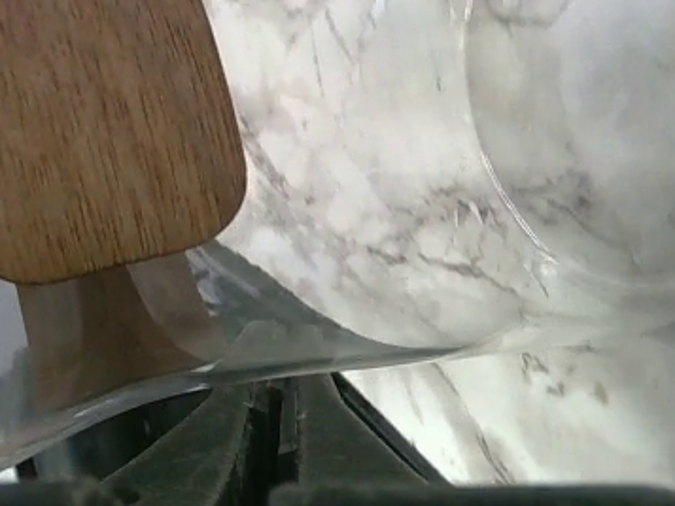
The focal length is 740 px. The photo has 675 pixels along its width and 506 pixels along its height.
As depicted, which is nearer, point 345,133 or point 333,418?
point 333,418

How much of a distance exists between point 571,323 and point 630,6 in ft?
0.222

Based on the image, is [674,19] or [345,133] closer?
[674,19]

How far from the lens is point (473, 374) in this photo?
0.211 meters

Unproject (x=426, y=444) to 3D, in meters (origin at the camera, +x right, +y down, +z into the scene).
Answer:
(0.031, 0.067, 0.257)

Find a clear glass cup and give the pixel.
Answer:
(573, 87)

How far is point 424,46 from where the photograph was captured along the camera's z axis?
0.622 feet

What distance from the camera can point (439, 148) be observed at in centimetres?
19.7

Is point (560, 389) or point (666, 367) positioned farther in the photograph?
point (560, 389)

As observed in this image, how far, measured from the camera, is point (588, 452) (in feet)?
0.551

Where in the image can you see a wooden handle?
(67,87)

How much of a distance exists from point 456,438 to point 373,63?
0.118 m

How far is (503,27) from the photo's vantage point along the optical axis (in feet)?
0.518

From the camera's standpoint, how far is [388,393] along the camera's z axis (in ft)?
0.913

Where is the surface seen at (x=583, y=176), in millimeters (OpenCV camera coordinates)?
(48, -15, 147)

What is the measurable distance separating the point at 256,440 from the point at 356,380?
8.52 inches

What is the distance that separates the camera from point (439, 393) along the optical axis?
0.236 metres

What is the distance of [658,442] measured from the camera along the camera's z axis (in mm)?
146

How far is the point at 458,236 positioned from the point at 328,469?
0.411 feet
